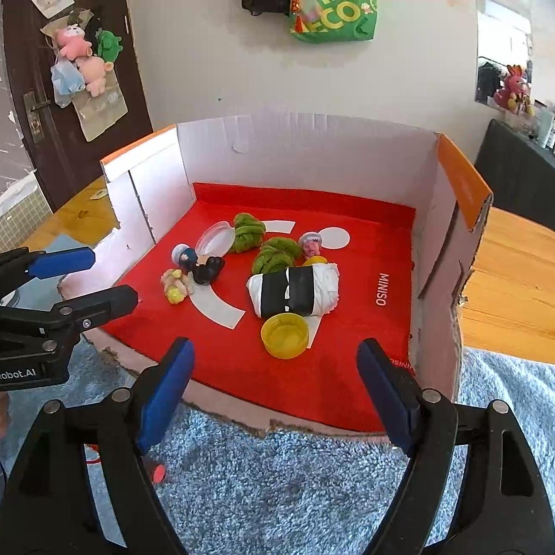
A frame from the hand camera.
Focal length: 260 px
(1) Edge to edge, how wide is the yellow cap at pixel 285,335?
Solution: 3 cm
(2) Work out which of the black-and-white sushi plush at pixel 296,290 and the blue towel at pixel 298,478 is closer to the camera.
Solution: The blue towel
